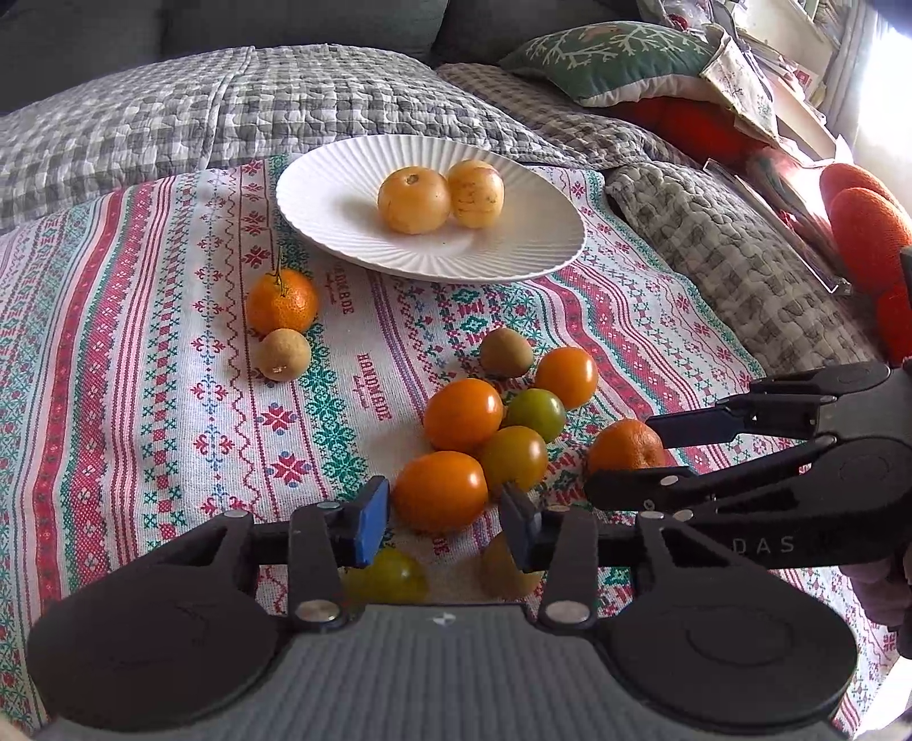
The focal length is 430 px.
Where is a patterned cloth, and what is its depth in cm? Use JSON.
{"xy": [143, 354], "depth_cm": 18.1}
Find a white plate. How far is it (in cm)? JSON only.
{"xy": [342, 188], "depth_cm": 28.0}
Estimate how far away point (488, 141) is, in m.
0.375
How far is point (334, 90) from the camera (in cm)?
34.5
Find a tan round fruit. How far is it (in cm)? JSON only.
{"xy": [283, 354], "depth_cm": 18.5}
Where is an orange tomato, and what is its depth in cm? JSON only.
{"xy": [440, 491], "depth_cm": 15.4}
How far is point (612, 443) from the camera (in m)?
0.180
